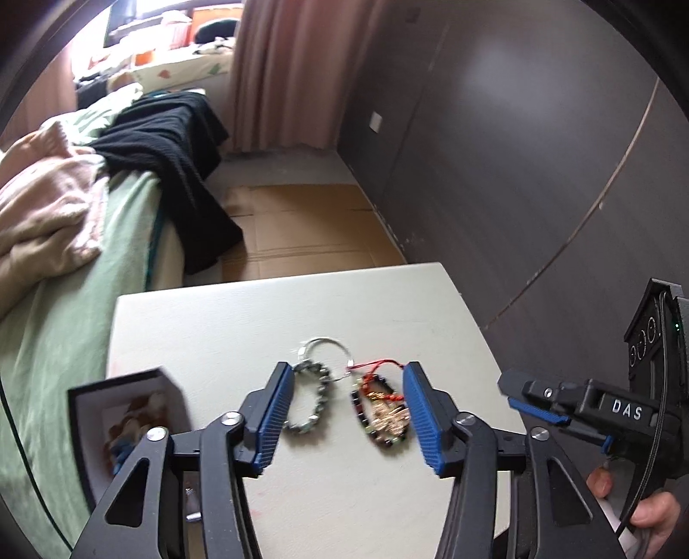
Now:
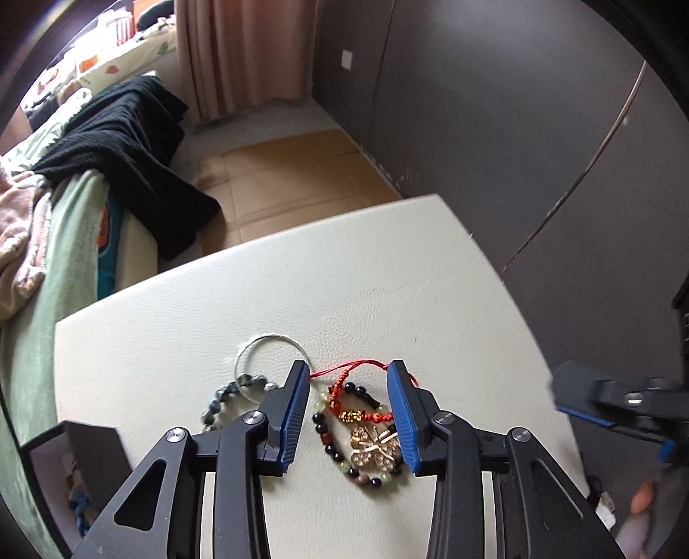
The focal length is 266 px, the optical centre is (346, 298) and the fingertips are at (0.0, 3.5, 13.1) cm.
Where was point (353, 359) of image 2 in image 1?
[380, 359]
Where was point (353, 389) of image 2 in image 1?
[378, 378]
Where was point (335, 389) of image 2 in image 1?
[367, 377]
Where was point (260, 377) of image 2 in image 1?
[318, 363]
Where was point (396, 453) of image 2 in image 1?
[404, 423]
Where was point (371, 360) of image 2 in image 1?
[391, 359]
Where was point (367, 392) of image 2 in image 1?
[386, 382]
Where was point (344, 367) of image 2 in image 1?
[374, 363]
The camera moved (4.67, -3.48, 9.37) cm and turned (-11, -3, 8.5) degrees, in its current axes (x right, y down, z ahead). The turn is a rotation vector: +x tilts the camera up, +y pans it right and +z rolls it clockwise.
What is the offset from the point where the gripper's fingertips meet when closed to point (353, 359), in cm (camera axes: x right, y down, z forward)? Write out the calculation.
Same point in image 1: (380, 359)
Lens distortion: small
Corrected for the turn = (380, 359) rotated by (11, 3, -8.5) degrees = (398, 301)
Parallax in y = 301 - 359 = -58 px
Pixels from centre = 301 - 298 = 3 px
Depth = (focal length * move down - pixels from centre * move ahead) / parallax = (266 * (-3.48) - 3 * 9.37) / (-58) = (-925.68 - 28.11) / (-58) = -953.79 / (-58) = 16.4 cm
Right of the camera = (x - centre x) * depth / focal length = (353 - 346) * 16.4 / 266 = 0.4 cm
Down from the camera = (y - centre y) * depth / focal length = (359 - 298) * 16.4 / 266 = 3.8 cm
Offset = (right, down, depth) - fingertips = (0.4, 3.8, 16.4) - (0.0, 3.5, 13.1) = (0.4, 0.3, 3.3) cm
Would the fingertips close on that exact spot? no
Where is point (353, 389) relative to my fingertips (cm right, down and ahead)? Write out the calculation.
Same point in image 1: (378, 378)
Lens distortion: small
Corrected for the turn = (378, 378) rotated by (11, 3, -8.5) degrees = (398, 319)
Parallax in y = 319 - 389 = -70 px
Pixels from centre = 319 - 298 = 21 px
Depth = (focal length * move down - pixels from centre * move ahead) / parallax = (266 * (-3.48) - 21 * 9.37) / (-70) = (-925.68 - 196.77) / (-70) = -1122.45 / (-70) = 16.0 cm
Right of the camera ≈ 0.4 cm
Down from the camera ≈ 5.7 cm
Offset = (right, down, depth) - fingertips = (0.4, 5.7, 16.0) - (0.0, 3.5, 13.1) = (0.4, 2.2, 2.9) cm
Would the fingertips close on that exact spot? no
